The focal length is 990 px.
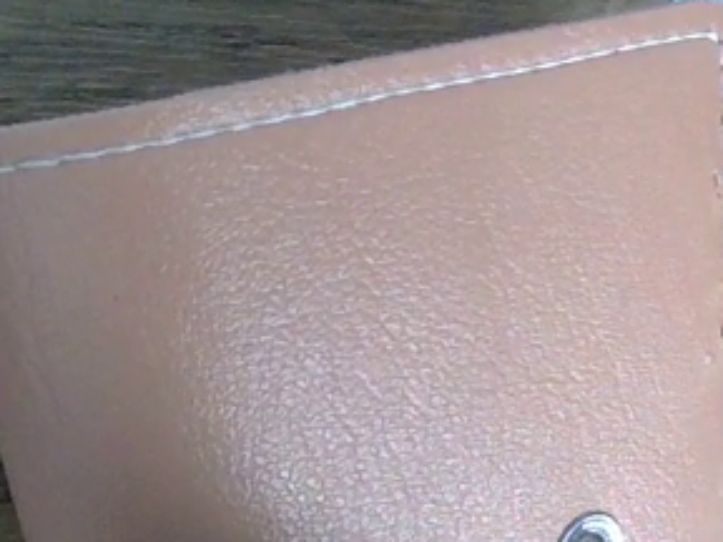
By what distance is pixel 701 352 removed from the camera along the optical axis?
0.10 metres

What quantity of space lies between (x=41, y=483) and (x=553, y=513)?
4.9 centimetres

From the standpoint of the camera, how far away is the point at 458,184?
0.09m

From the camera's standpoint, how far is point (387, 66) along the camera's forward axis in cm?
8.3

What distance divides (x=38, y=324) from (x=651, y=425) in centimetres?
6.2

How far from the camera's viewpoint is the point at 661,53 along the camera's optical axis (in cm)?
9.6

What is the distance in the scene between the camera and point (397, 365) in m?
0.09

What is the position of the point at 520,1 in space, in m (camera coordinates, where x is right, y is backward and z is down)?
(0.019, -0.118, -0.031)

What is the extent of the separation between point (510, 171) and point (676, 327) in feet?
0.09

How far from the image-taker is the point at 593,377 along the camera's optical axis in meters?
0.10

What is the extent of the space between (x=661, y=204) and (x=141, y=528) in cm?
5.8

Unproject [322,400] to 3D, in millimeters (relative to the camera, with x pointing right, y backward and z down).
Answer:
(-3, -83, 11)

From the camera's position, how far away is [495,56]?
0.09m

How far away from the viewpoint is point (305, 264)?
0.08 meters

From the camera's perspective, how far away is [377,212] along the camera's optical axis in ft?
0.27

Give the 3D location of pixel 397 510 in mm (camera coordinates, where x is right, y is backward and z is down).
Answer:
(3, -88, 22)
